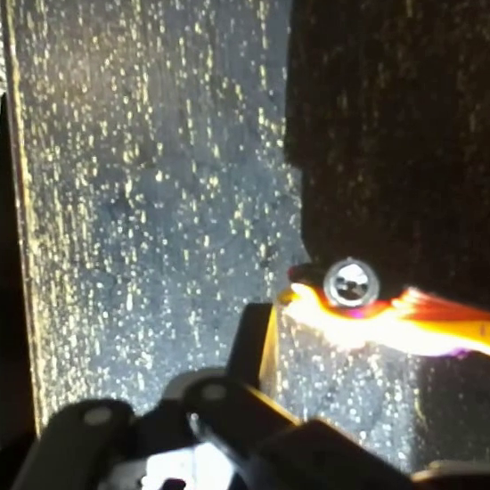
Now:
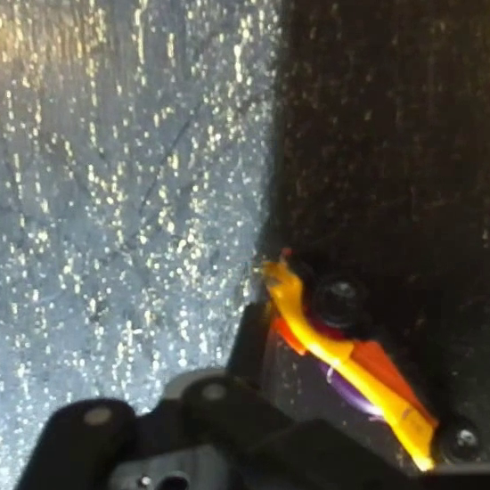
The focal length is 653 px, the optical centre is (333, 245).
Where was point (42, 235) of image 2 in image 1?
[213, 180]
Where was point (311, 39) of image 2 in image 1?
out of view
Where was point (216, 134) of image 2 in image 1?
[386, 70]
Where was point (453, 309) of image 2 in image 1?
out of view
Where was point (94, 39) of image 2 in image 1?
out of view
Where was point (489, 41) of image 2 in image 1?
out of view
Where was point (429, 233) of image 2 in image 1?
out of view
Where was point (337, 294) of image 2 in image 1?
moved
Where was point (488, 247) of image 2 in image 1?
out of view
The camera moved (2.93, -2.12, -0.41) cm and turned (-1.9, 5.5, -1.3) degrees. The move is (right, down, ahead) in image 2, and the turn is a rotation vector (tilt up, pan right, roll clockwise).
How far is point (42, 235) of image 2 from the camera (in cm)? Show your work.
Same point in image 1: (213, 180)
Lens distortion: small
With the camera's turn undone = (213, 180) rotated by (1.9, -5.5, 1.3) degrees = (148, 153)
Disparity in x = 148 - 42 = 106 px
Pixels from centre = 148 - 333 = -185 px
Depth = (focal length * move right - pixels from centre * move ahead) / disparity = (653 * 2.93 - (-185) * (-0.41)) / 106 = (1913.29 - 75.85) / 106 = 1837.44 / 106 = 17.3 cm
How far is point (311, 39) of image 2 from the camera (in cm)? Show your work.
Same point in image 1: out of view, so can't triangulate
Depth by eye ~ 17.0 cm
